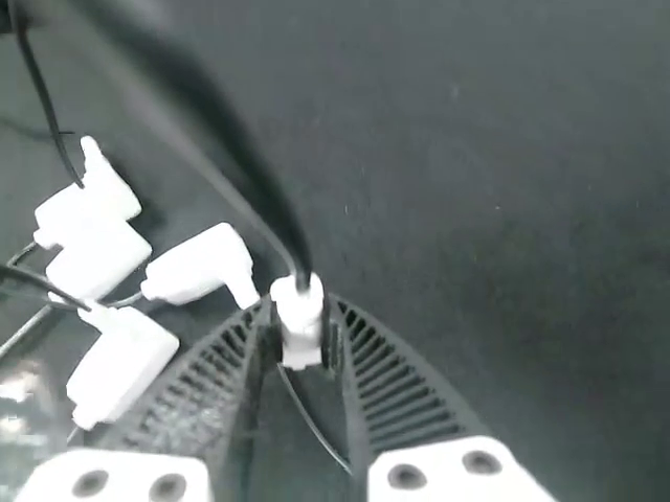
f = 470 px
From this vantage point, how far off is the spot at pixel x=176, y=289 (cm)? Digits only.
24.2
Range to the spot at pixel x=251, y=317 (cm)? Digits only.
12.1
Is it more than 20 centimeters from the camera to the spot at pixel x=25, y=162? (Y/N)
Y
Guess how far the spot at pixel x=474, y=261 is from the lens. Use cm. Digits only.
24.3
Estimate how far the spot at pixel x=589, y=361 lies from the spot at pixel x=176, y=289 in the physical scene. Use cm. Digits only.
19.9
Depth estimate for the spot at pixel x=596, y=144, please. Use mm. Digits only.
263
